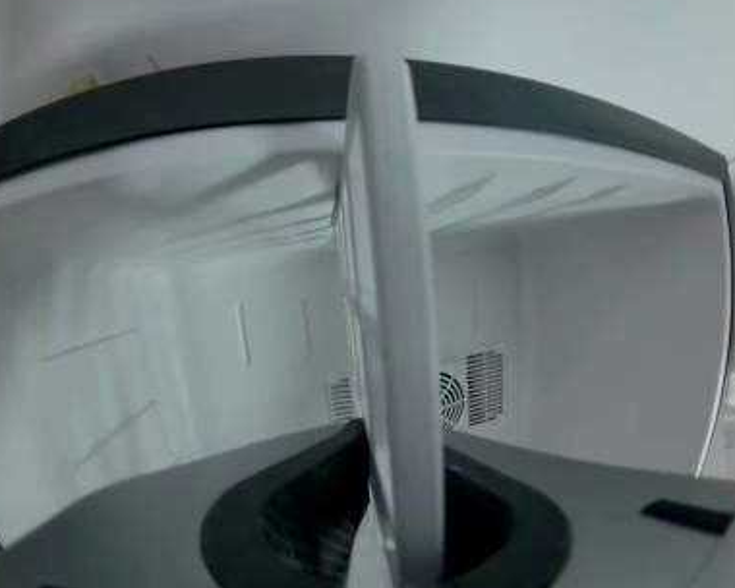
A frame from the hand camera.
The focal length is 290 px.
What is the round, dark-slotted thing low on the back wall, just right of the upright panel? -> It is a round vent grille, like a fan cover.
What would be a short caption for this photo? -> Upright panel inside an empty white compartment
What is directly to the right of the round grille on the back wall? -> A rectangular slotted vent
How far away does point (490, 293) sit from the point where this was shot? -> 0.293 meters
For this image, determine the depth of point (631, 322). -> 0.196 meters
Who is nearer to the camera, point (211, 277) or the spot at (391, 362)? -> the spot at (391, 362)
